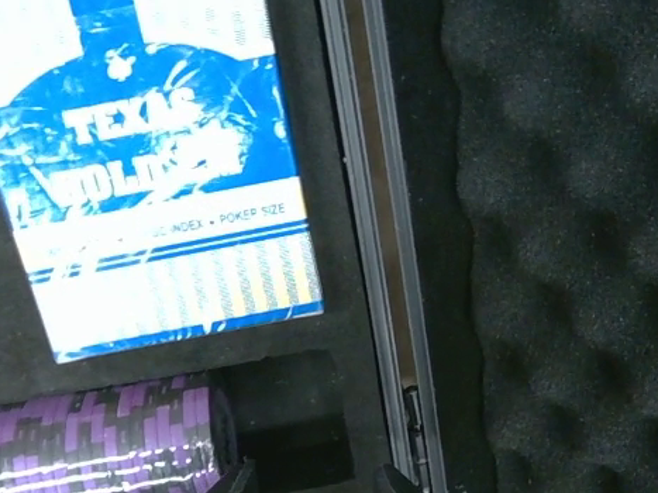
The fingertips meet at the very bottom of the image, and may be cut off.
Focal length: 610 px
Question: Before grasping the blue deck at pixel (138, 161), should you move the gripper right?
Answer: no

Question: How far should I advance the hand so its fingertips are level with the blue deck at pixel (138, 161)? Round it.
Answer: 4 cm

